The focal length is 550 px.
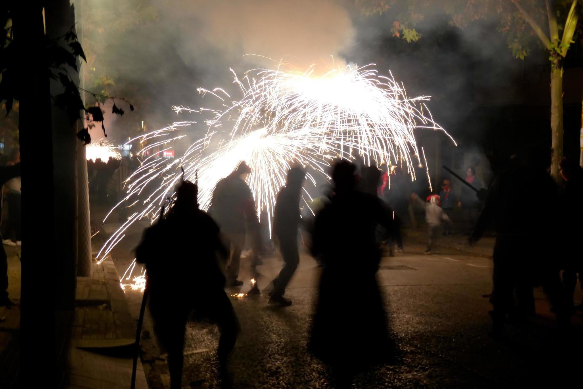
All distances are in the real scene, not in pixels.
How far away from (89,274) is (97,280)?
9.8 inches

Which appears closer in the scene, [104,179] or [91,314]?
[91,314]

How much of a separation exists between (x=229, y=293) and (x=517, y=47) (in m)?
9.14

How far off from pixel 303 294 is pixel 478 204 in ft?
35.8

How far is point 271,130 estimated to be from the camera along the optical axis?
11281 millimetres

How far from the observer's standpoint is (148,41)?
60.0 feet

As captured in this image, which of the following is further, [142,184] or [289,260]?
[142,184]

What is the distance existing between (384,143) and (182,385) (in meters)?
7.73

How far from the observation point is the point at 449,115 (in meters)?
20.8

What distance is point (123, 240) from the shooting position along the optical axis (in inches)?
542

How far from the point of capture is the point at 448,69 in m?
19.8

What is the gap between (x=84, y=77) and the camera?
8172 millimetres

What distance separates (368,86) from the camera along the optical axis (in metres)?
11.0

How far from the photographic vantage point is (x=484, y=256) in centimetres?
1153

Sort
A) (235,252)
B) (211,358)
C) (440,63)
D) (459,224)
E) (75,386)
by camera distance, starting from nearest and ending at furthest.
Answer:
(75,386) → (211,358) → (235,252) → (459,224) → (440,63)

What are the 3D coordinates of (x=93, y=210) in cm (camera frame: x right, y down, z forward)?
(-757, 61, 2116)

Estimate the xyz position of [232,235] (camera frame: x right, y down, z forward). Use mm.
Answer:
(-868, 607, 8125)

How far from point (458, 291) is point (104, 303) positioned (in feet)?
15.5

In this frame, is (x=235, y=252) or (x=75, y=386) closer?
(x=75, y=386)

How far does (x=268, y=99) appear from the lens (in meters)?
11.1

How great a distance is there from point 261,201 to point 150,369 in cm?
716

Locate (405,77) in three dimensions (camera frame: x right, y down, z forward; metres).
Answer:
(3.98, -4.08, 19.45)

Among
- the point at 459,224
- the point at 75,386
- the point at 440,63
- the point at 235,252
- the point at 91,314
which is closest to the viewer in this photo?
the point at 75,386
